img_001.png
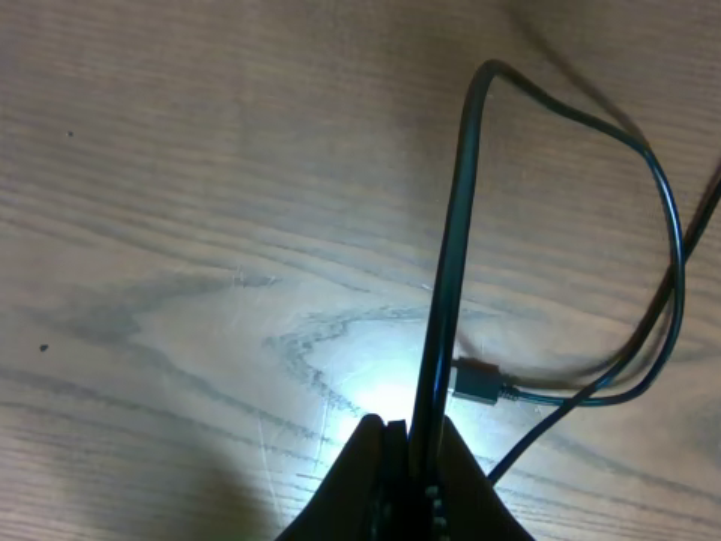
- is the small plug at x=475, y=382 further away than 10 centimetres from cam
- Yes.
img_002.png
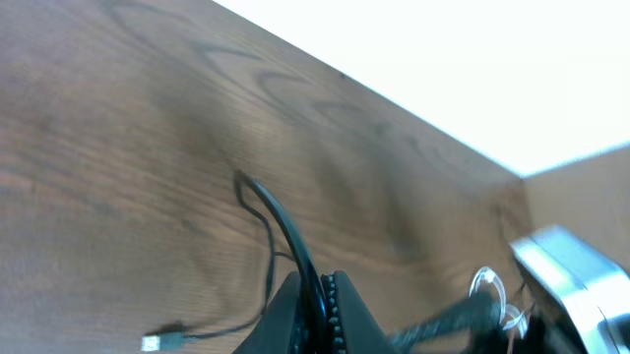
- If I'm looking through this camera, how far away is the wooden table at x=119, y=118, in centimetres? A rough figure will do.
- 34 centimetres.
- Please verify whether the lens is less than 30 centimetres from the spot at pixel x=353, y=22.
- No.
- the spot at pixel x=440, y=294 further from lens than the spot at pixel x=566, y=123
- No.
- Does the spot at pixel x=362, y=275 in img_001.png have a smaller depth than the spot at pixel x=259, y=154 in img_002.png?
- Yes.
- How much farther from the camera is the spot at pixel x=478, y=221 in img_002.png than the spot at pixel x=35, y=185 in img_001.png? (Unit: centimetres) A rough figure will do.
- 44 centimetres.
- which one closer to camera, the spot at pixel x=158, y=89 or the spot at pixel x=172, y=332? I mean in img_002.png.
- The spot at pixel x=172, y=332.
